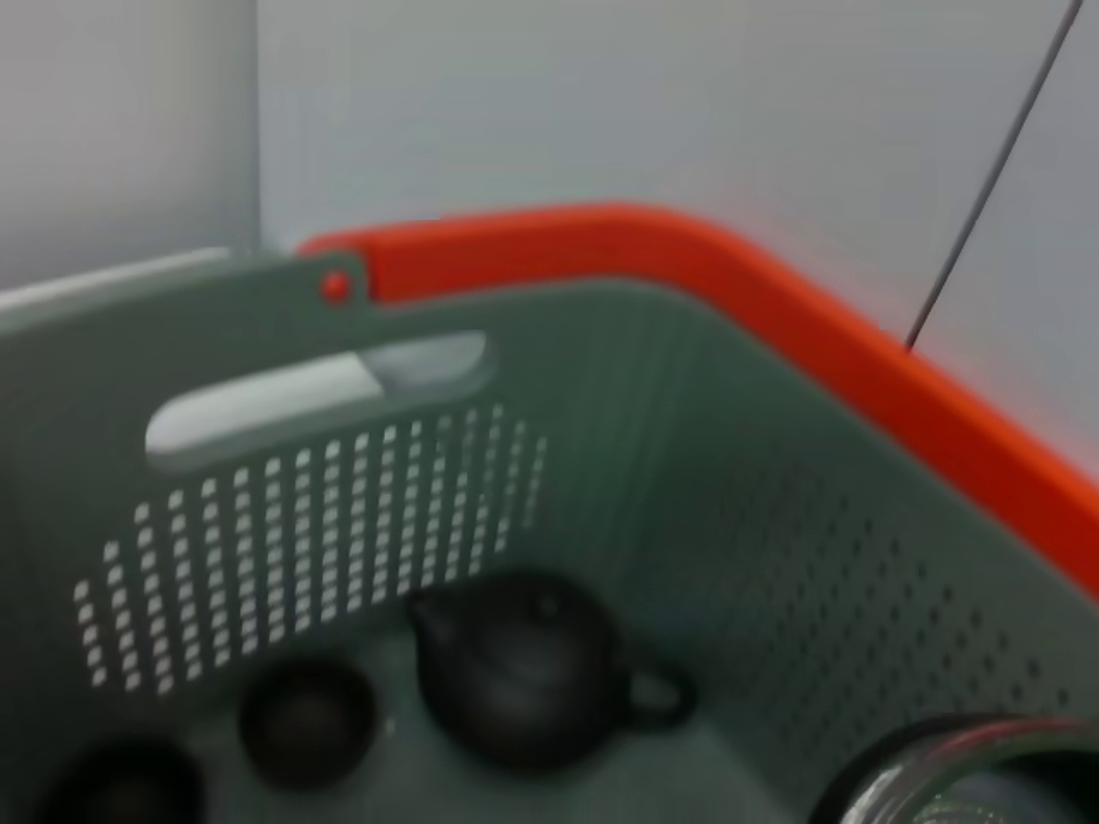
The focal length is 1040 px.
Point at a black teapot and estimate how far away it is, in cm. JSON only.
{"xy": [524, 672], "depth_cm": 37.9}
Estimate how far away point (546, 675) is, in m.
0.38
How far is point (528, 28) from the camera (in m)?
0.42
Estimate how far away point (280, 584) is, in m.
0.37
